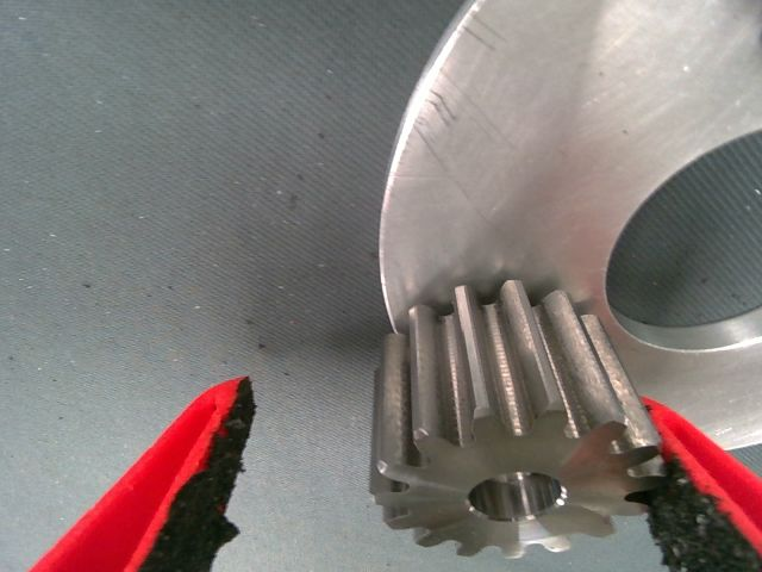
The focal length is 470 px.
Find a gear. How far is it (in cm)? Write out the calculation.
Pixel: (517, 437)
Endpoints: (375, 413), (650, 424)
Size in pixels = √((650 - 375)² + (424 - 413)²) = 275 px
Physical size ≈ 4.3 cm
Depth = focal length · physical size / size in pixels = 470 · 4.3 / 275 = 7.3 cm
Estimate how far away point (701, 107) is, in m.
0.071
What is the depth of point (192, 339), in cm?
11.1
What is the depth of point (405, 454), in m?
0.073
